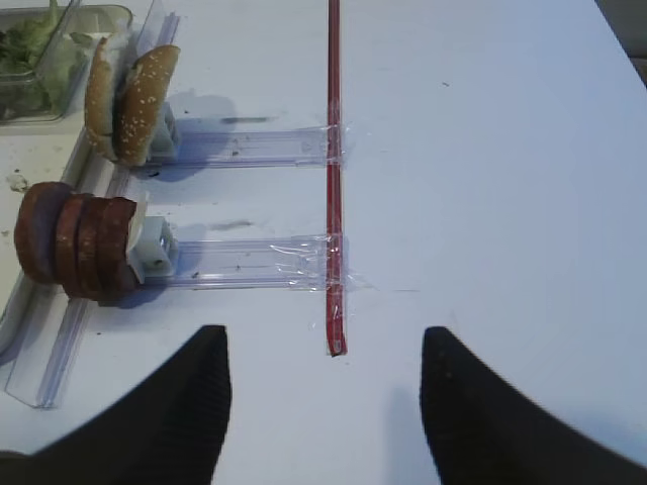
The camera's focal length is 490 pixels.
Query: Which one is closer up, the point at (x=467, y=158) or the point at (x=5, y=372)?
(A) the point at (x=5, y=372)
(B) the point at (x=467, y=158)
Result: (A) the point at (x=5, y=372)
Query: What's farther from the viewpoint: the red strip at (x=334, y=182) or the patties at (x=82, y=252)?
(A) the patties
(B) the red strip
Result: (B) the red strip
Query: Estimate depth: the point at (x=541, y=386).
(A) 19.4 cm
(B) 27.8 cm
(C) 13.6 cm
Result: (B) 27.8 cm
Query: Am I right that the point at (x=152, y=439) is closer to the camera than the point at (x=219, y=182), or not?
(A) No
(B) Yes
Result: (B) Yes
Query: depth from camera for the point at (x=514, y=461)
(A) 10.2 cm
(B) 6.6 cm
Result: (B) 6.6 cm
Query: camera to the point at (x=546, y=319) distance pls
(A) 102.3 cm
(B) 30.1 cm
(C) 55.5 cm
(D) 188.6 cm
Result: (B) 30.1 cm
